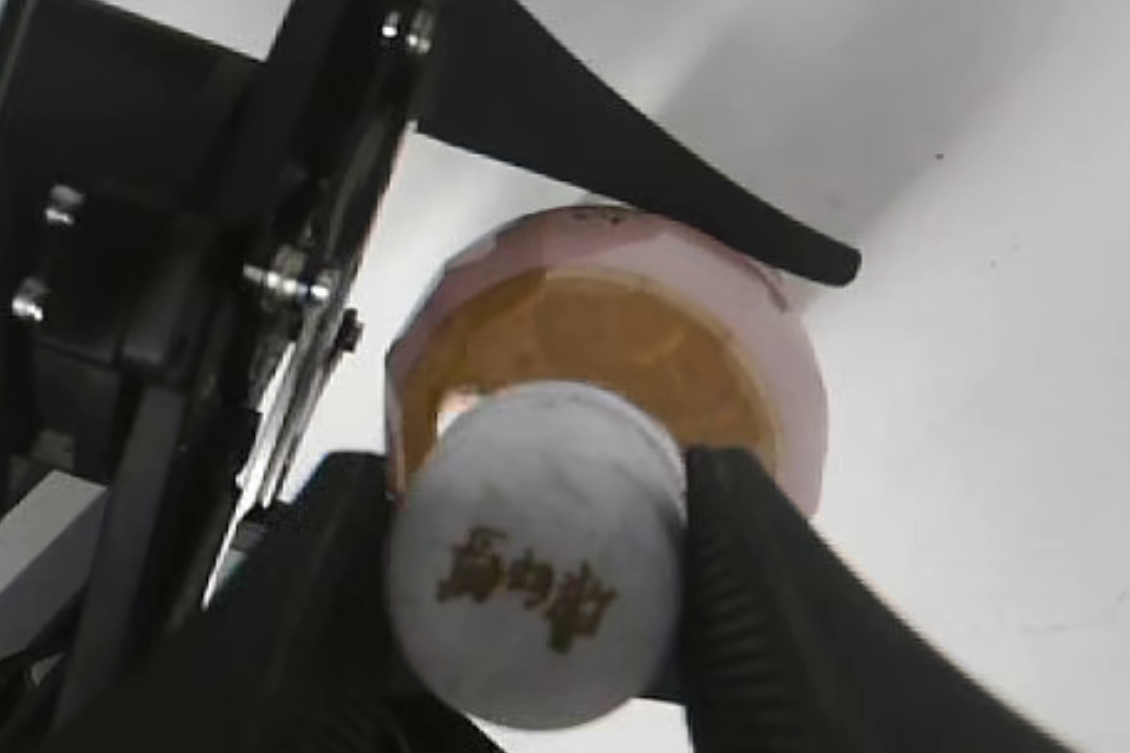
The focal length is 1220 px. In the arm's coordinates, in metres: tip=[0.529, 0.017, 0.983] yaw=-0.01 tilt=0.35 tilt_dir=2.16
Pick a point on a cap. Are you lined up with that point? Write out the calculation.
Cap: pixel (535, 590)
Going straight down, the gripper lands at: (540, 543)
Gap right in the image ≈ 0.002 m
Gap up in the image ≈ 0.000 m
Image right, in the arm's axes = (cos(yaw), sin(yaw)) = (cos(-0.01), sin(-0.01)) = (1.000, -0.010)
Image up, in the arm's axes = (-sin(yaw), cos(yaw)) = (0.010, 1.000)
Move = gap right · image right + gap up · image up = 0.002 · (1.000, -0.010) + 0.000 · (0.010, 1.000) = (0.002, 0.000) m
Goal = tip + move = (0.529, 0.017) + (0.002, 0.000) = (0.531, 0.017) m
Distance to move = √(0.002² + 0.000²) = 0.002 m
Lined up (within 0.02 m)? 0.002 < 0.02, so yes
